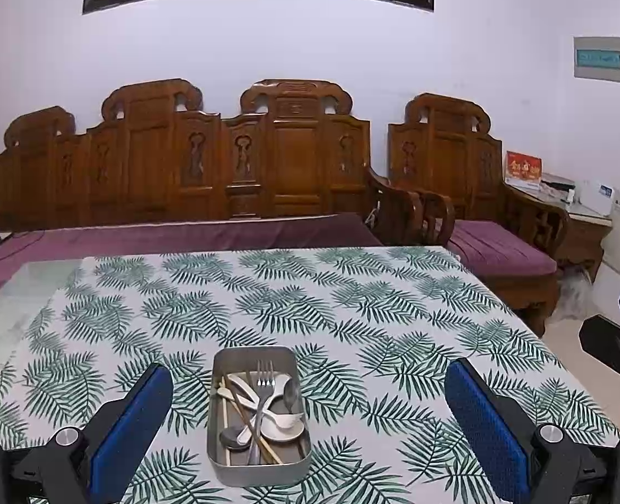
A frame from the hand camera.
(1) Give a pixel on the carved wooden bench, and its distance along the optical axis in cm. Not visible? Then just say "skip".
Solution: <179, 169>, 145.9 centimeters
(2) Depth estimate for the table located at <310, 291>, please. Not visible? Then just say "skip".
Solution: 75.8 centimeters
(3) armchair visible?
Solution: yes
